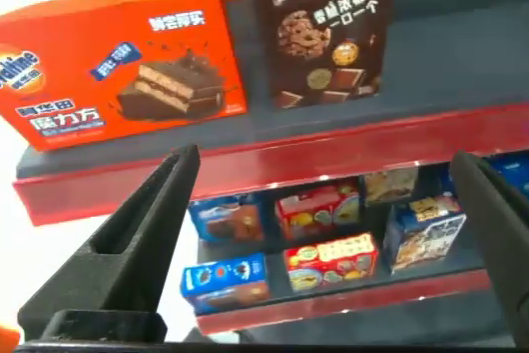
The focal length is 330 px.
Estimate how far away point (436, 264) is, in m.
0.574
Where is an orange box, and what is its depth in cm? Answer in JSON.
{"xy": [325, 263], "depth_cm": 52.1}
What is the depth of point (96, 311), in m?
0.065
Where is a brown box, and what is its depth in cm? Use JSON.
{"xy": [323, 28], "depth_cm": 21.1}
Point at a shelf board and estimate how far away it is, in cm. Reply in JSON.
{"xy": [501, 77], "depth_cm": 26.8}
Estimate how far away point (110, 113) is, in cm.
23.9
